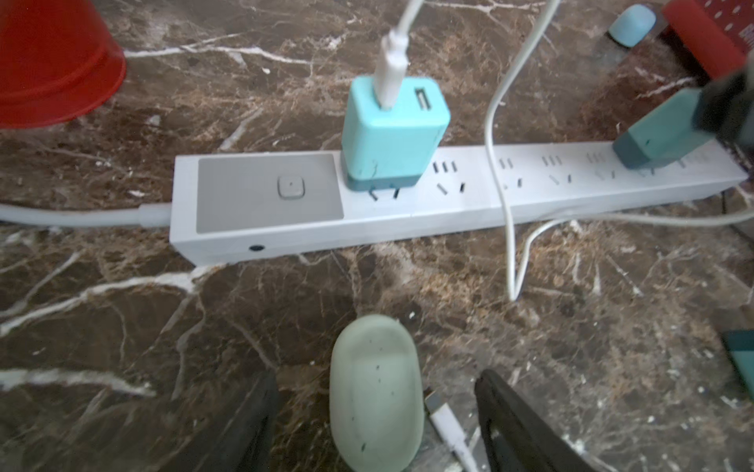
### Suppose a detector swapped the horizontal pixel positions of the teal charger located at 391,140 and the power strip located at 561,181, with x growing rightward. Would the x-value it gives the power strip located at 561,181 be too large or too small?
Too small

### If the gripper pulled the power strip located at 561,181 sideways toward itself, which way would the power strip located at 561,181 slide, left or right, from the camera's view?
Left

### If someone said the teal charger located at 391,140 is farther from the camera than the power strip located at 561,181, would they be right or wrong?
Wrong

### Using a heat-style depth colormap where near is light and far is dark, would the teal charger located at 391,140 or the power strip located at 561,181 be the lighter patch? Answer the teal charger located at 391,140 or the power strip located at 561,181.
The teal charger

